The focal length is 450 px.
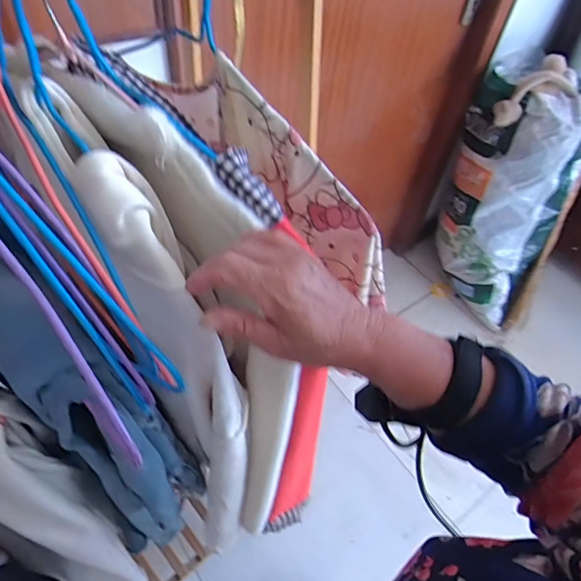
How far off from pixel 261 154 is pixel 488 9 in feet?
3.21

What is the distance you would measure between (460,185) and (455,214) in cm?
10.7

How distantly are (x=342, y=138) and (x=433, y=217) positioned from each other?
540 mm

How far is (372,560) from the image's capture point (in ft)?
3.76

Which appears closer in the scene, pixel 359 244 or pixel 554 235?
pixel 359 244

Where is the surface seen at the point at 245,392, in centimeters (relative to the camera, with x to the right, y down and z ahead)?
(-4.6, 10.5, 46.6)

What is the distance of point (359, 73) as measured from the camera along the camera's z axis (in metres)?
1.06

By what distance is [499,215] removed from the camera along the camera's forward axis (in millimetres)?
1355

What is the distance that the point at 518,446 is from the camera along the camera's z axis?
30.3 centimetres

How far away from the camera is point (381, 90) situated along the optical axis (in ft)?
3.76

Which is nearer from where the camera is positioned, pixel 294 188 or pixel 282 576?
pixel 294 188

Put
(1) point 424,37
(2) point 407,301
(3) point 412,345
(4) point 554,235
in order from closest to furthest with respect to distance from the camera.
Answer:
(3) point 412,345, (1) point 424,37, (4) point 554,235, (2) point 407,301

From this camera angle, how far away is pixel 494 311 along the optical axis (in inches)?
61.99

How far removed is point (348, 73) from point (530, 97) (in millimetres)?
471

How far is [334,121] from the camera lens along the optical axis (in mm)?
1114

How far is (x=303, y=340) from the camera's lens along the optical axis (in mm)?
285

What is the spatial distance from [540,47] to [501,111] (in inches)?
11.18

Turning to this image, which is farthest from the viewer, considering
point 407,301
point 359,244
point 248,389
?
point 407,301

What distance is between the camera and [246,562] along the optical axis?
109.5cm

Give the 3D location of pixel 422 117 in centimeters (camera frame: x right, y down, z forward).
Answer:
(38.4, -50.1, 131.1)

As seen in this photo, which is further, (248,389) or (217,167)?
(248,389)

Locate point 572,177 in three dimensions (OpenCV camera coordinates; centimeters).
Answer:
(84.8, -34.0, 132.5)

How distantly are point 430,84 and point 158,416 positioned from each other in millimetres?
1155
